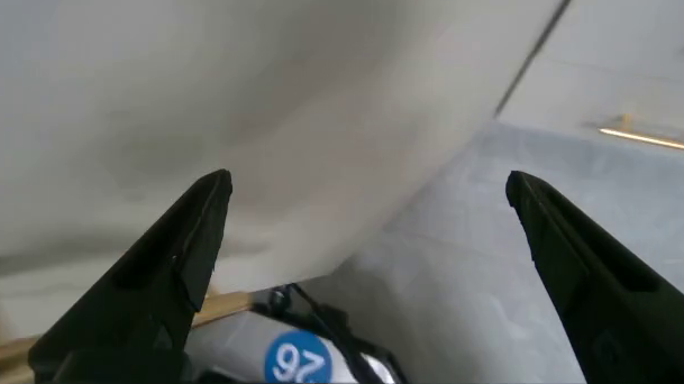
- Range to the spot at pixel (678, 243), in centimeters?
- 65.1cm
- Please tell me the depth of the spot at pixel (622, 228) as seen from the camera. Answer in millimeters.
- 672mm
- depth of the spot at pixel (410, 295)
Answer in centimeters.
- 72.9cm
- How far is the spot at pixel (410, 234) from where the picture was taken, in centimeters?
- 74.7cm
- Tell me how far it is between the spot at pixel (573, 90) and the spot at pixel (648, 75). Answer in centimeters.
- 8.2cm
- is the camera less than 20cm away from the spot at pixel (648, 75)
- no
